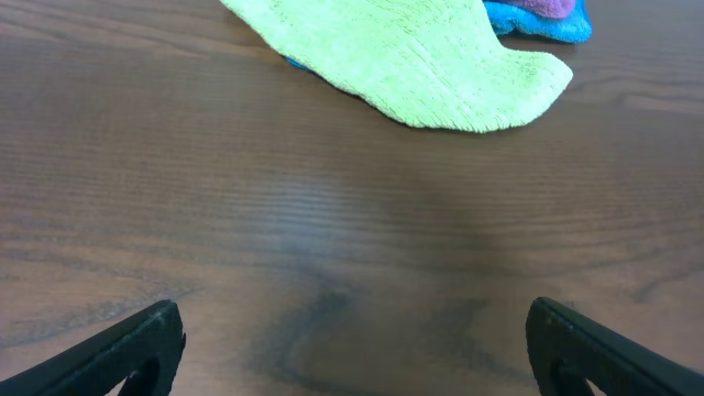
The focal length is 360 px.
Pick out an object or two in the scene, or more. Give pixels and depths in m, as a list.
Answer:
- table [331, 221]: 0.218 m
- blue cloth [539, 23]: 0.327 m

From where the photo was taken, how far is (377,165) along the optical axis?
24.6 cm

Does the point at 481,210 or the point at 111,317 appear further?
the point at 481,210

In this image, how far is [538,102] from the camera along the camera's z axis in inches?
10.63

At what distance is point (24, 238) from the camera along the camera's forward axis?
18.6 centimetres

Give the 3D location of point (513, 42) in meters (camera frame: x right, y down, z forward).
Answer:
(0.160, -0.150, 0.346)

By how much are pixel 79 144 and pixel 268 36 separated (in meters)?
0.152

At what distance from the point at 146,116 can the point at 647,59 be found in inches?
18.69

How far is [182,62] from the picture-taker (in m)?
0.270

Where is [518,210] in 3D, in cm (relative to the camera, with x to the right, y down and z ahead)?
(11.6, 1.0, 24.3)

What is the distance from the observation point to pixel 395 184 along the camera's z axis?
24.0 centimetres

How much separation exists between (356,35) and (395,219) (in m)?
0.147

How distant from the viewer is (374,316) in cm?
19.2

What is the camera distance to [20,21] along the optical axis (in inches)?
10.56

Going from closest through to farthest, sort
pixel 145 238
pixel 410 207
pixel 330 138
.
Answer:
pixel 145 238 → pixel 410 207 → pixel 330 138

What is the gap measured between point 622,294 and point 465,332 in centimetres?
11.1

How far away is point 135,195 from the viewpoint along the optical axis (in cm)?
20.8

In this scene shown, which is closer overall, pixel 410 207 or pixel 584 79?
pixel 410 207
